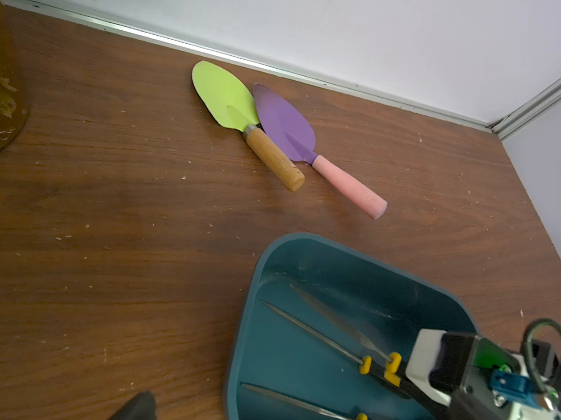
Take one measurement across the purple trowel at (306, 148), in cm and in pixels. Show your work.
Physical span ≈ 20.9 cm
Edges: (253, 93), (375, 219)
Span in the image = √((375 - 253)² + (219 - 93)²) = 175 px
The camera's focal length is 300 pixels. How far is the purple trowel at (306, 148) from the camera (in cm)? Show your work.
Depth = focal length × physical span / span in the image = 300 × 20.9 / 175 = 35.8 cm
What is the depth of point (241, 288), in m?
0.283
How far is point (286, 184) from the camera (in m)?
0.325
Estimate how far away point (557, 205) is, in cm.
62.3
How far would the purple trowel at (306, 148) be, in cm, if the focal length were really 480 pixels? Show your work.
Depth = focal length × physical span / span in the image = 480 × 20.9 / 175 = 57.3 cm
